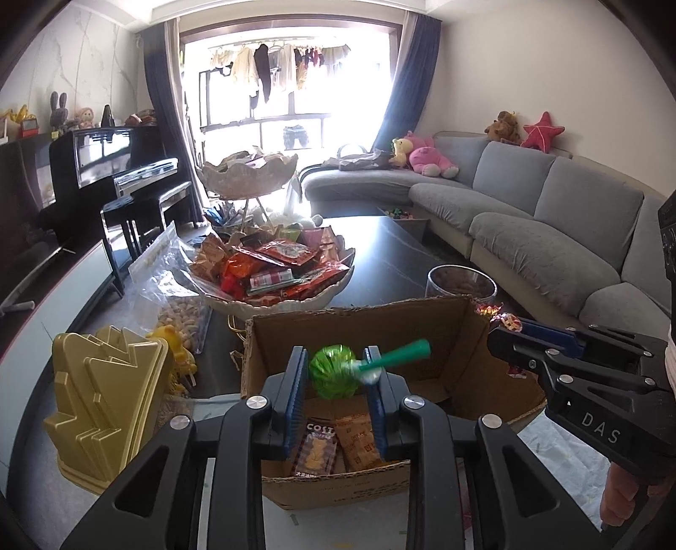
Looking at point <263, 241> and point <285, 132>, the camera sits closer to point <263, 241>.
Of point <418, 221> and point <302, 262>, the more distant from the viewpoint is point <418, 221>.
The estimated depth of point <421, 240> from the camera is 1.65 meters.
